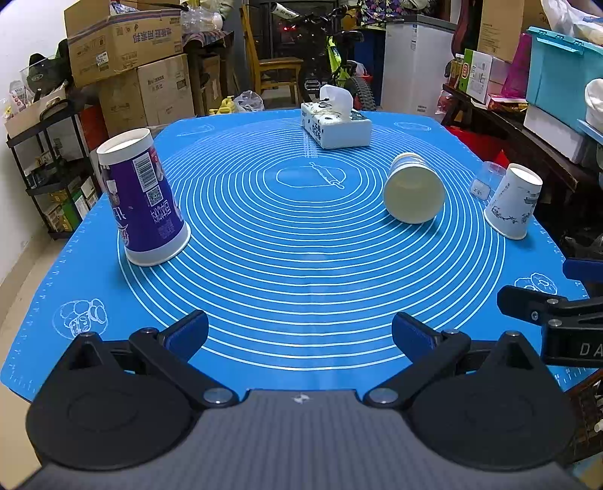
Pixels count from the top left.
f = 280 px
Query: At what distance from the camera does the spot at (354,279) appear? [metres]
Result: 0.249 metres.
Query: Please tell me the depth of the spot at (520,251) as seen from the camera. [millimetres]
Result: 269 millimetres.
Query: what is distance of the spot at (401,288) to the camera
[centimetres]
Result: 24.0 centimetres.
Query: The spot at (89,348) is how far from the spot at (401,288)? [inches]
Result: 9.2 inches.
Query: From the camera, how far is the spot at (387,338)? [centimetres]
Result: 20.4 centimetres.
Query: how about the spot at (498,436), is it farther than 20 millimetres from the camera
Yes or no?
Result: Yes.
